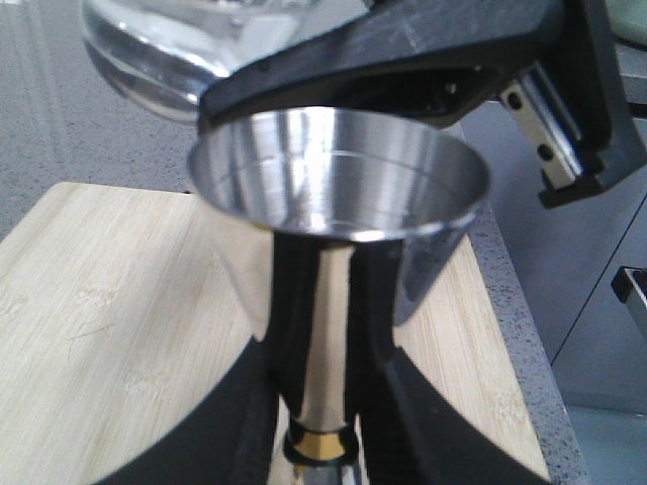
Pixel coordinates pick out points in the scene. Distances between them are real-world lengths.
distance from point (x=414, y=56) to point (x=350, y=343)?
~5.8 cm
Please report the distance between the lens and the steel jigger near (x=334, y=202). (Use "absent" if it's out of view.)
~10.4 cm
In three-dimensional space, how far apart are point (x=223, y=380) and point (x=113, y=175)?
~33.5 cm
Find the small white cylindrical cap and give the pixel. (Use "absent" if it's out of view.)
absent
